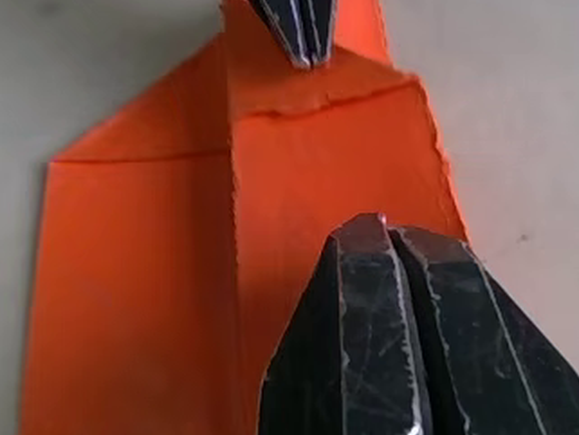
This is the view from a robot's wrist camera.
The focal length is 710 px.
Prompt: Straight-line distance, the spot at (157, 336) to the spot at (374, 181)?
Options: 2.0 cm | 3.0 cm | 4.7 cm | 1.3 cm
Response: 4.7 cm

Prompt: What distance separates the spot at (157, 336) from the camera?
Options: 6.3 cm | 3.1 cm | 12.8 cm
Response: 12.8 cm

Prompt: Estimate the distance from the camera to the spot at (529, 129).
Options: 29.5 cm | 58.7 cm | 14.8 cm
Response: 14.8 cm

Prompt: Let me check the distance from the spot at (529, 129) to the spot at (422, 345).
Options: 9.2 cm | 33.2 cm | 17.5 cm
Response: 9.2 cm

